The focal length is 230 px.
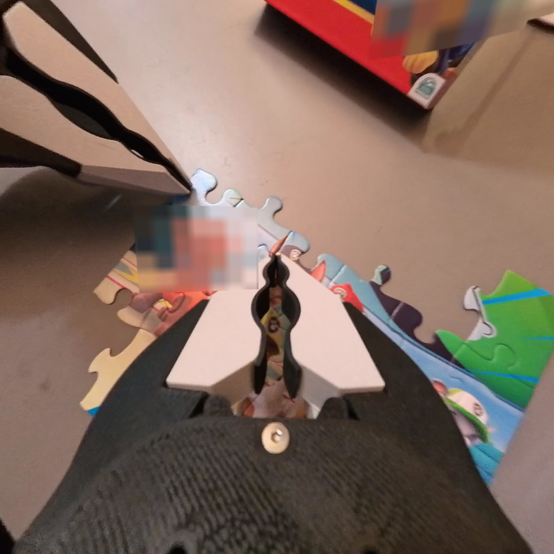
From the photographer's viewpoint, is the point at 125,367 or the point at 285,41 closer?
the point at 125,367

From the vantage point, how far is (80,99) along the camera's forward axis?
0.408 feet

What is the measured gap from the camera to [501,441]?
0.442 ft

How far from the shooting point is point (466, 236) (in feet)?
0.53

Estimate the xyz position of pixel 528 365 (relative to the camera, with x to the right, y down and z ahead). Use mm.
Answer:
(154, 54, 142)

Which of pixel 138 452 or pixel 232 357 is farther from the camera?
pixel 232 357

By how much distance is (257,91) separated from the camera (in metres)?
0.19

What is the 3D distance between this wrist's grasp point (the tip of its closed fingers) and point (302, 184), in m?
0.06

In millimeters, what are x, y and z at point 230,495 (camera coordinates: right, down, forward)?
(-8, 40, 42)

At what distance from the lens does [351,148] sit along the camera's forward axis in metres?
0.18

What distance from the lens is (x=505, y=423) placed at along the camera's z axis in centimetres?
13.7

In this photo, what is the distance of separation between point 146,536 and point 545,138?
297 millimetres

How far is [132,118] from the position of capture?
0.451ft

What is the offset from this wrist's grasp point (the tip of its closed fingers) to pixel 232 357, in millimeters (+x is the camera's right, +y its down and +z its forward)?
(-14, 39, -81)

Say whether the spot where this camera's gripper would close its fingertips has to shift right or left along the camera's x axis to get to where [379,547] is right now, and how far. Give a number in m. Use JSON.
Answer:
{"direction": "right", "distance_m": 0.016}

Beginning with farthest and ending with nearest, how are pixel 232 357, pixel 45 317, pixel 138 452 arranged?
pixel 45 317 > pixel 232 357 > pixel 138 452

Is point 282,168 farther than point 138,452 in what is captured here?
Yes

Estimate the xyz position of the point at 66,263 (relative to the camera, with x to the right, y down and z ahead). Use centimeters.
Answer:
(-15.3, -1.0, 16.9)

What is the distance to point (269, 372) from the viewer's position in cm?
14.9

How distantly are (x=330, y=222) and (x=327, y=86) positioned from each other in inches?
4.67

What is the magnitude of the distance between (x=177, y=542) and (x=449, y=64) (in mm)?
235

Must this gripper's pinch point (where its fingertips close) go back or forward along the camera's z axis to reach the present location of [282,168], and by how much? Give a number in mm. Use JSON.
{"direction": "forward", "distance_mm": 25}

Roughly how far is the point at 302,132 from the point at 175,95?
0.368ft

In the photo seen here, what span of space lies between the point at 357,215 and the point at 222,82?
16.2 centimetres

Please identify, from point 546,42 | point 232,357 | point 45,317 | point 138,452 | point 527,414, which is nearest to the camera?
point 138,452

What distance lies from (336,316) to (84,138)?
15.1 centimetres

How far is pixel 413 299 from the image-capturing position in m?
0.15
